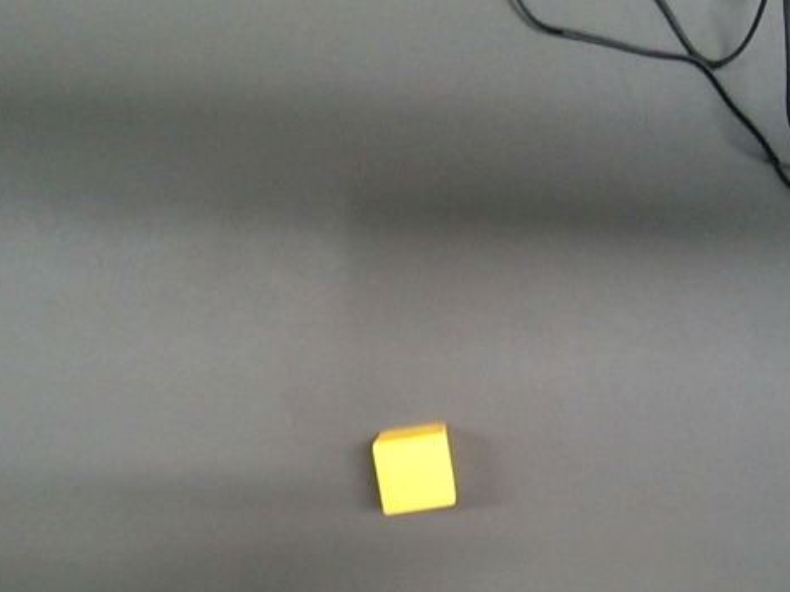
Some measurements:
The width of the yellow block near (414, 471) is 5 cm.
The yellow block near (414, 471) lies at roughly 44 cm from the camera.
